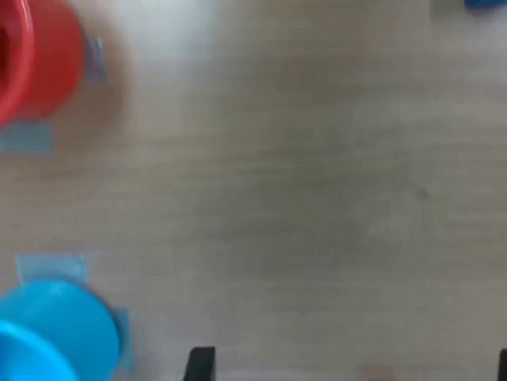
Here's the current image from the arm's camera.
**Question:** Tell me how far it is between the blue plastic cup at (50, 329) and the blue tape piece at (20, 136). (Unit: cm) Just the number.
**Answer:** 11.5

